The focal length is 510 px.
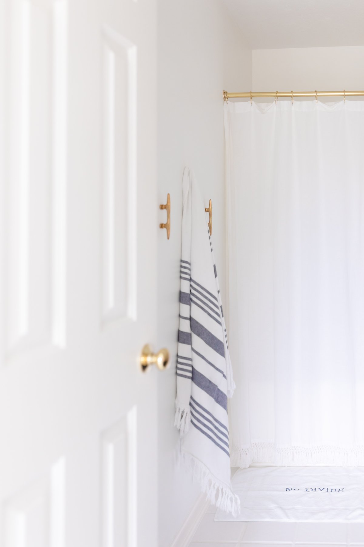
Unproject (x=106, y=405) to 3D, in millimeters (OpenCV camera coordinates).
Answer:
(-128, 224, 875)

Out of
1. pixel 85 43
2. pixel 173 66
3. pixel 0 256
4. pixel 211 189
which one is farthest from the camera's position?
pixel 211 189

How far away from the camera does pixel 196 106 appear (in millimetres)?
2105

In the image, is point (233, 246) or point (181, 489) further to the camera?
point (233, 246)

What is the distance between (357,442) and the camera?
260 centimetres

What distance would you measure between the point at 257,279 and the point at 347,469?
108 centimetres

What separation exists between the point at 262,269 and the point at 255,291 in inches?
4.7

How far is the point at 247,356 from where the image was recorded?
8.59 feet

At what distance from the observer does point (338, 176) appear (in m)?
2.57

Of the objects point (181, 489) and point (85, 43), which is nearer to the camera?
point (85, 43)

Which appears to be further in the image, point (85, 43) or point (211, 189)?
point (211, 189)

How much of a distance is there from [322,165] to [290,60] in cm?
121

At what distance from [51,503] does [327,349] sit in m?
2.09

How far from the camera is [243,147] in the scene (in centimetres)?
261

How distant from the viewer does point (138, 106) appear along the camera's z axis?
3.31 ft

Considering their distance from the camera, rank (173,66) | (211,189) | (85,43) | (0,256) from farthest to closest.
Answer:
(211,189) → (173,66) → (85,43) → (0,256)

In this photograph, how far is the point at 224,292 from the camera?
106 inches

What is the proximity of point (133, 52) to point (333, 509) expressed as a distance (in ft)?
6.83

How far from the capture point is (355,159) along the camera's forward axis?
2561mm

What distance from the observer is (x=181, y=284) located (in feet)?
6.29

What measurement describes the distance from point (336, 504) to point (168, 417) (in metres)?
1.03

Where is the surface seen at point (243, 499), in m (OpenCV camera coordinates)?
(0.29, 1.05, 2.39)

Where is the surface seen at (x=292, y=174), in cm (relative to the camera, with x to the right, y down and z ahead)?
(56, -49, 258)
